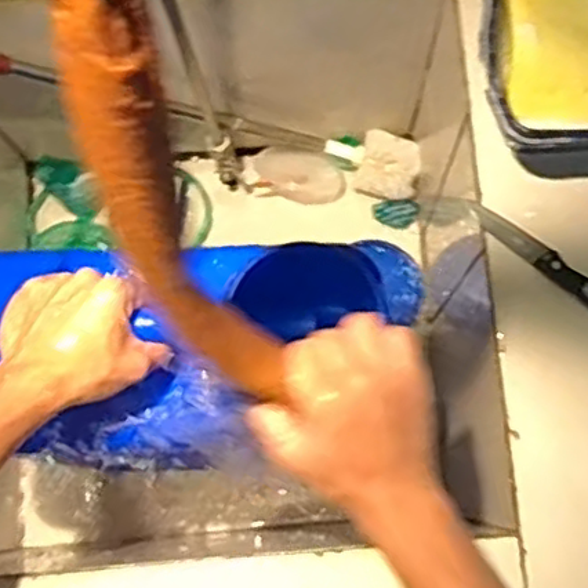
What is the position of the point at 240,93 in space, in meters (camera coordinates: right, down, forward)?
(-0.061, -0.232, 0.948)

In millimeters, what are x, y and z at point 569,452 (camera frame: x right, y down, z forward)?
(207, 119, 611)

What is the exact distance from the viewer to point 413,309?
101.6 cm

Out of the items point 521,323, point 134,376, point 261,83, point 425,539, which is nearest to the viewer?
point 425,539

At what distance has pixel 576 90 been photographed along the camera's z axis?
62.1 centimetres

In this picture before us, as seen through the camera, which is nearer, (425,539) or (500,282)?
(425,539)

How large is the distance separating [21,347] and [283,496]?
49.5cm

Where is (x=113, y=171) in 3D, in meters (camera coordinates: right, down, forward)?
(-0.073, -0.050, 0.337)

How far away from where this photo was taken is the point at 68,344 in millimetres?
545

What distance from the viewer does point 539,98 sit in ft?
2.055

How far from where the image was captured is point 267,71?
94.4 centimetres

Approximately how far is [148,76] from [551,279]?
1.381ft

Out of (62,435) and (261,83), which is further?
(261,83)

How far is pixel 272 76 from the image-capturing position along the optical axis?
95.3cm

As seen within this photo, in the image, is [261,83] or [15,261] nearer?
[15,261]

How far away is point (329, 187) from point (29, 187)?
377 millimetres

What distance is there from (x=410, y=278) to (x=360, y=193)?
126 mm

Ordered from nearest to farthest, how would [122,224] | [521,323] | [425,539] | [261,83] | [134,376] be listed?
[122,224], [425,539], [134,376], [521,323], [261,83]

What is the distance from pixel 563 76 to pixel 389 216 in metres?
0.421

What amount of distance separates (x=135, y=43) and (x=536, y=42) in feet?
1.381

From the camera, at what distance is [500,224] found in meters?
0.651

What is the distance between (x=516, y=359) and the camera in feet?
2.074

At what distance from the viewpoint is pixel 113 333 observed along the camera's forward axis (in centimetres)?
55.4
